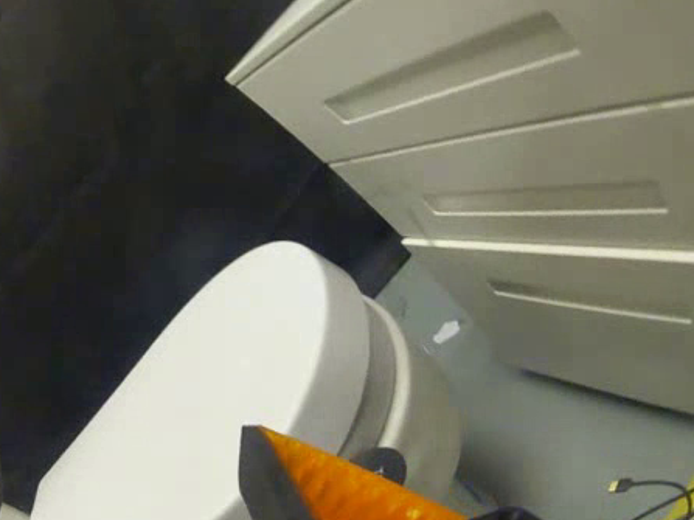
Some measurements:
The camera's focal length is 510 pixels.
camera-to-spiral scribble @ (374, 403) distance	not in frame
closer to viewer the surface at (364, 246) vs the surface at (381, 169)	the surface at (381, 169)
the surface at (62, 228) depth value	89.1cm
